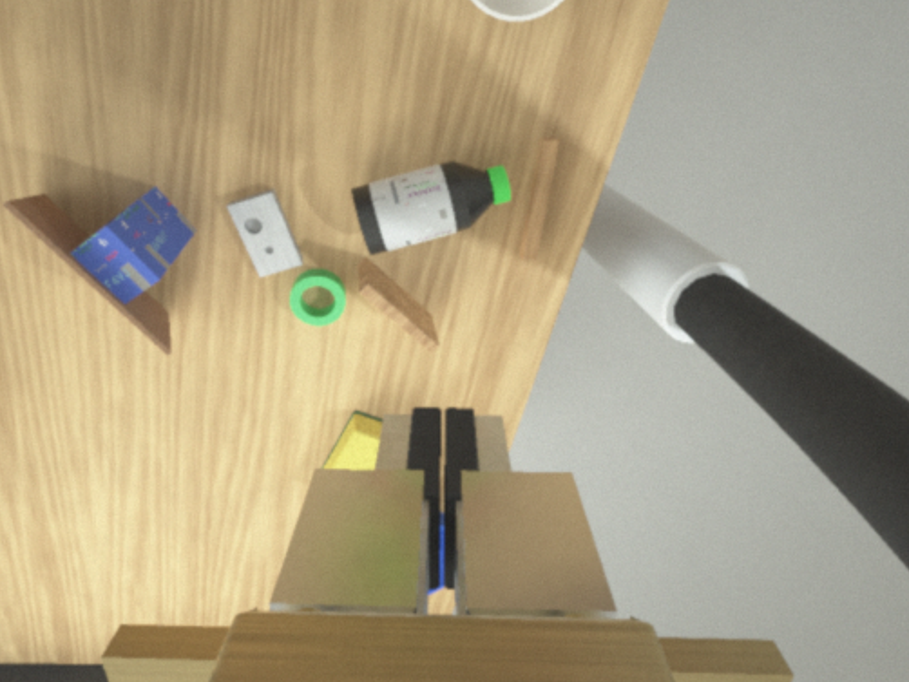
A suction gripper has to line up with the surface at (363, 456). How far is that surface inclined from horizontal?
about 0 degrees
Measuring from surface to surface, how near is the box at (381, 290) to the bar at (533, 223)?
about 10.2 centimeters
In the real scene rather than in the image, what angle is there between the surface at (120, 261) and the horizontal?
about 0 degrees
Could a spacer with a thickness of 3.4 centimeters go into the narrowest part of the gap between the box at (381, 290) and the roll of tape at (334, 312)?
no
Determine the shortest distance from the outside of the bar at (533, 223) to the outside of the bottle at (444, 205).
about 2.9 centimeters
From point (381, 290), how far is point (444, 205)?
about 9.0 centimeters
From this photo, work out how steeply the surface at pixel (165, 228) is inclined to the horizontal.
about 90 degrees
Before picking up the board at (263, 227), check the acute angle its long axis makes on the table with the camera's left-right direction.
about 76 degrees
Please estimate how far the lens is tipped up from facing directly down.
about 31 degrees
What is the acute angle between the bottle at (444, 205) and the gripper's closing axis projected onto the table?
about 13 degrees
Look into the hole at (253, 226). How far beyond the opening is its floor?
about 0.8 centimeters
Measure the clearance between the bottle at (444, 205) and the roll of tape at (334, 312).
about 4.5 centimeters
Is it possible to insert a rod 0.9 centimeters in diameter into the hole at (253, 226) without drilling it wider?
yes
